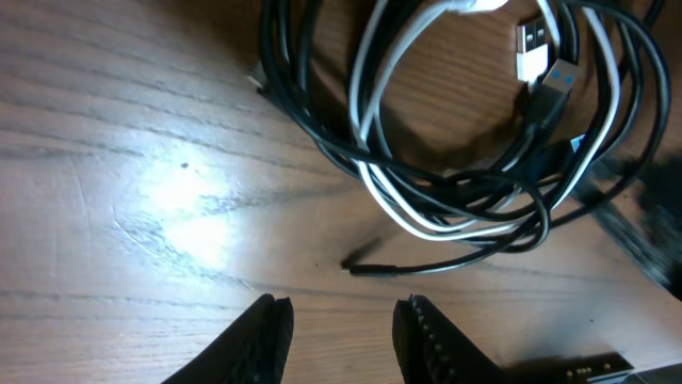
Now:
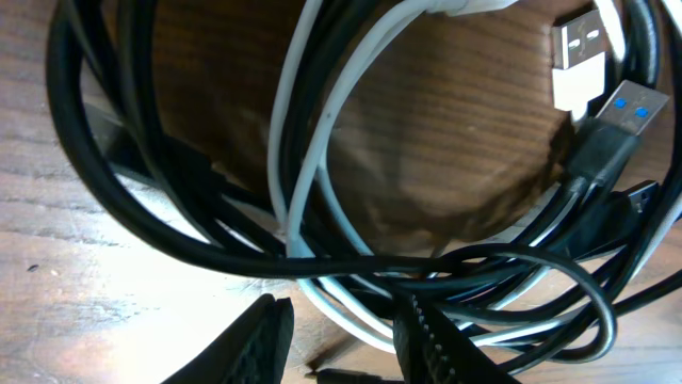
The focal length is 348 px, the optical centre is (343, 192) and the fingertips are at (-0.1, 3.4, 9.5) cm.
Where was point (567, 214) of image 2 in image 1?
[526, 150]
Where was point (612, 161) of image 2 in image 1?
[552, 111]
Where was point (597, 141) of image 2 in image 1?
[542, 99]
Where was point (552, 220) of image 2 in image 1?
[516, 153]
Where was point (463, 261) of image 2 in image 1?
[457, 182]
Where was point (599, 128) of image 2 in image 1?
[544, 90]
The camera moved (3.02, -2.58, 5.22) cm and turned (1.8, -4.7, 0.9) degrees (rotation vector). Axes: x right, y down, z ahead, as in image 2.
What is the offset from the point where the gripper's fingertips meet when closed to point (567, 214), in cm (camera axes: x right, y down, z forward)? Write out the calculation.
Match in image 1: (526, 150)
Lens distortion: small
Corrected for the turn = (526, 150) rotated by (-1.8, 4.7, -0.9) degrees = (563, 156)
Parallax in y = 156 - 214 = -58 px
Pixels from centre = 156 - 192 = -36 px
Depth = (focal length * move down - pixels from centre * move ahead) / parallax = (348 * (-2.58) - (-36) * 5.22) / (-58) = (-897.84 - (-187.92)) / (-58) = -709.92 / (-58) = 12.2 cm
Right of the camera = (x - centre x) * depth / focal length = (567 - 343) * 12.2 / 348 = 7.9 cm
Down from the camera = (y - centre y) * depth / focal length = (214 - 192) * 12.2 / 348 = 0.8 cm
From the fingertips = (right, down, depth) - fingertips = (7.9, 0.8, 12.2) - (-0.1, 3.4, 9.5) = (8.0, -2.6, 2.7) cm
If I closed now, would that point be between the fingertips? no
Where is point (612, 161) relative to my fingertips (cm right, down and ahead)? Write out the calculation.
Match in image 1: (552, 111)
Lens distortion: small
Corrected for the turn = (552, 111) rotated by (-1.8, 4.7, -0.9) degrees = (590, 115)
Parallax in y = 115 - 161 = -46 px
Pixels from centre = 115 - 192 = -77 px
Depth = (focal length * move down - pixels from centre * move ahead) / parallax = (348 * (-2.58) - (-77) * 5.22) / (-46) = (-897.84 - (-401.94)) / (-46) = -495.9 / (-46) = 10.8 cm
Right of the camera ≈ 8.5 cm
Down from the camera ≈ -1.0 cm
From the fingertips = (right, down, depth) - fingertips = (8.5, -1.0, 10.8) - (-0.1, 3.4, 9.5) = (8.6, -4.4, 1.3) cm
If I closed now, would that point be between the fingertips? no
